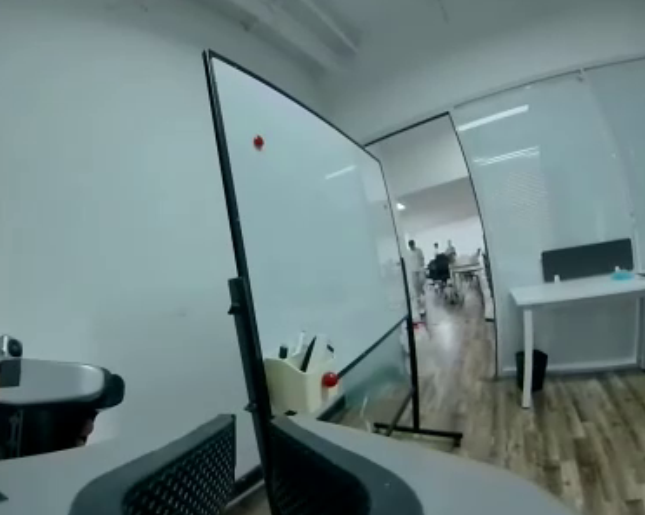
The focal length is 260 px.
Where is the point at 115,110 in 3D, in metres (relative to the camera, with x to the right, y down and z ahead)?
(-0.924, -0.736, 0.921)

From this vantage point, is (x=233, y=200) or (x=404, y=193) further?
(x=404, y=193)

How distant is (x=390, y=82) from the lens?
233.3 cm

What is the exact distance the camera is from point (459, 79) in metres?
2.02

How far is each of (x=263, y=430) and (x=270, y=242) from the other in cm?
40.4

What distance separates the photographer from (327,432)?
0.09 metres

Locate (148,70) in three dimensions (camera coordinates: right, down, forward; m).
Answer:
(-0.878, -1.066, 1.086)

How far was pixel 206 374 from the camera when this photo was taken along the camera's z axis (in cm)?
108.6

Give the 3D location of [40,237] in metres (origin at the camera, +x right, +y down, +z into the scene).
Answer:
(-1.004, -0.105, 0.617)

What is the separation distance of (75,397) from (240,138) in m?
0.59

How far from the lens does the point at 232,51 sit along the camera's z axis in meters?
1.67

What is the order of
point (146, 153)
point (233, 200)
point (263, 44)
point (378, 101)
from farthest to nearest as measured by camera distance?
point (378, 101) > point (263, 44) > point (146, 153) > point (233, 200)

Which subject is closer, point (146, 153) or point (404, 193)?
point (146, 153)

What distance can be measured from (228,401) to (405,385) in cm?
166.9

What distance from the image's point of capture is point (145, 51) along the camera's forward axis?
1077 mm

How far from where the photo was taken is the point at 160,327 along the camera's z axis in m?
0.95

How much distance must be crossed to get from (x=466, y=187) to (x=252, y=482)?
2.87 meters

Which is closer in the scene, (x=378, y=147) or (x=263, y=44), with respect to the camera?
(x=263, y=44)

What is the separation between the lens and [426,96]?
219.3cm

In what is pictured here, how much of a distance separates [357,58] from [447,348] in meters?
3.21

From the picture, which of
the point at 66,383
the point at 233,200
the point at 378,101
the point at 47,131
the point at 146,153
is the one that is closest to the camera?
the point at 66,383

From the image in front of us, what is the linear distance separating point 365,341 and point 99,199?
3.946ft

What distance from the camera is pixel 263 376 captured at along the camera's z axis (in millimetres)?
477
